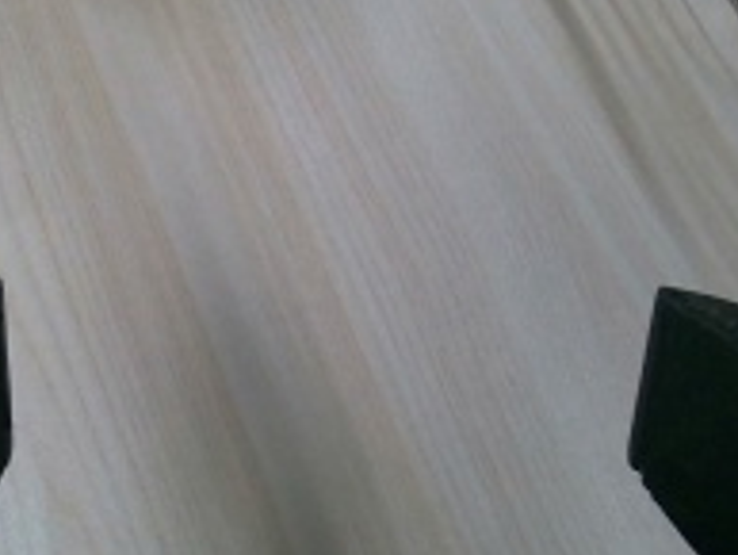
From this vantage point, how far off is point (x=430, y=181)?
Answer: ~18.1 centimeters
how far away is point (x=89, y=59) from the camera in this shot
Answer: ~17.6 centimeters
dist point (x=89, y=239) to point (x=311, y=166)?
Answer: ~4.9 centimeters
Please tell me the depth of point (x=89, y=239) as seen from the camera.
Answer: ~16.8 centimeters
Estimate, in the real 3D scene, the distance from point (x=204, y=342) to point (x=430, y=181).
Answer: ~5.9 centimeters
Compute the depth of point (x=311, y=166) in camera coordinates.
Answer: ~17.8 centimeters
Compute the depth of point (x=204, y=342) in camera coordinates.
Answer: ~16.7 centimeters
How much distance separates the camera from point (x=311, y=526)?
Answer: ~16.3 centimeters
